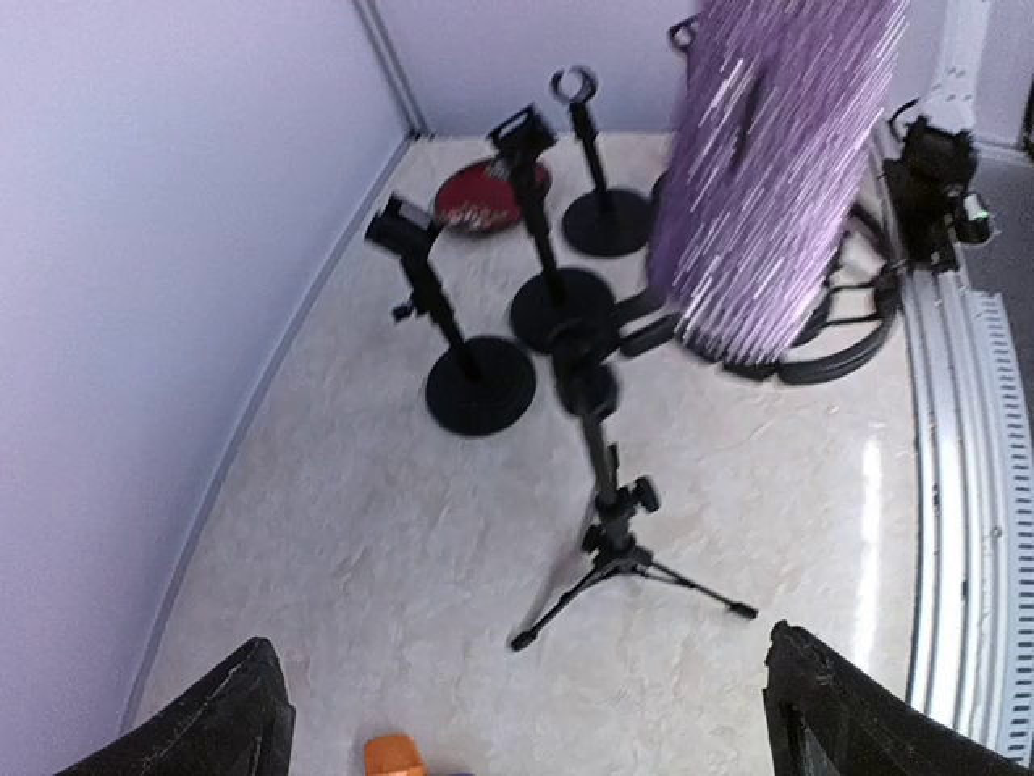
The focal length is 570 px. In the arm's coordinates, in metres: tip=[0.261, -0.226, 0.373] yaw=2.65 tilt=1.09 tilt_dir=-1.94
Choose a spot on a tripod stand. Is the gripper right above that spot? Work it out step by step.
Tripod stand: at (572, 364)
Where the gripper would land: (639, 723)
Offset right in the image ≈ 0.007 m (as if seen from straight overhead; perspective puts the point's pixel left of the landing spot)
Offset up in the image ≈ 0.104 m
Image right, in the arm's axes = (cos(yaw), sin(yaw)) = (cos(2.65), sin(2.65)) = (-0.882, 0.472)
Image up, in the arm's axes = (-sin(yaw), cos(yaw)) = (-0.472, -0.882)
Move = offset right × image right + offset up × image up = 0.007 × (-0.882, 0.472) + 0.104 × (-0.472, -0.882) = (-0.055, -0.088) m
New position = tip + move = (0.261, -0.226) + (-0.055, -0.088) = (0.206, -0.314) m
Distance to move = √((-0.055)² + (-0.088)²) = 0.104 m
Lined up (within 0.02 m)? 0.104 ≥ 0.02, so no
